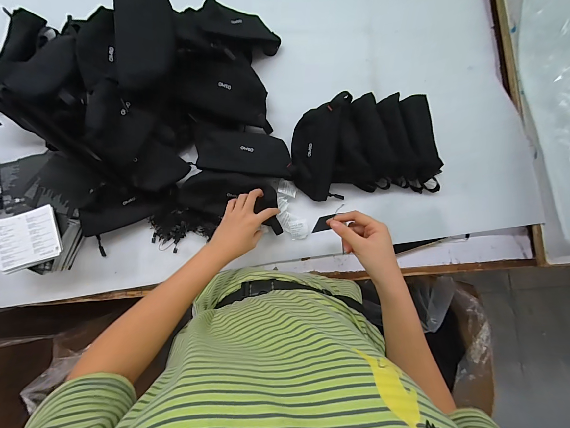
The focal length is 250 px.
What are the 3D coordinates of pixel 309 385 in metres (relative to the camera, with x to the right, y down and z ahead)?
(0.020, 0.140, 0.208)

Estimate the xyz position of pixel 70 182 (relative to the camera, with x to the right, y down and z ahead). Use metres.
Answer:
(-0.435, -0.065, 0.514)

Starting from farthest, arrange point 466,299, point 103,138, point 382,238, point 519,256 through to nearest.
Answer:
point 466,299
point 519,256
point 103,138
point 382,238

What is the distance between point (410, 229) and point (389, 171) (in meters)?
0.140

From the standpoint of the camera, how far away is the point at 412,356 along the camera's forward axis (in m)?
0.336

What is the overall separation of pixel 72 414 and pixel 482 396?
0.970 metres

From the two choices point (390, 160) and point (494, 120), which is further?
point (494, 120)

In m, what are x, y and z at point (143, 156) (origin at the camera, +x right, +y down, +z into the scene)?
(-0.268, -0.109, 0.480)

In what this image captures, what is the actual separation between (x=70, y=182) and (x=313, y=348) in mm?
570

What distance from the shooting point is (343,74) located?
2.034 ft

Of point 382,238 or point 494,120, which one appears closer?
point 382,238

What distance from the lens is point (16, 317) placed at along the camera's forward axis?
70.0 cm

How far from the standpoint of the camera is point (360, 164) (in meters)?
0.519

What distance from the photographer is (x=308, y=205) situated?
562mm

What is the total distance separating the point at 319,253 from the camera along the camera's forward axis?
1.808 feet

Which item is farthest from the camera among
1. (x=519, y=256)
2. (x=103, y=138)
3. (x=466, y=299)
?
(x=466, y=299)

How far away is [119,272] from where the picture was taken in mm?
527

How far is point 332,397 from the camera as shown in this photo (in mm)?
197

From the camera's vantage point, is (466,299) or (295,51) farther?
(466,299)

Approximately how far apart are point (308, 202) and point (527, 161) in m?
0.494

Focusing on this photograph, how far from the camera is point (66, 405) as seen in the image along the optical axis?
228mm

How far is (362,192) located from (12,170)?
0.729 m

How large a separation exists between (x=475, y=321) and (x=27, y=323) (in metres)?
1.289
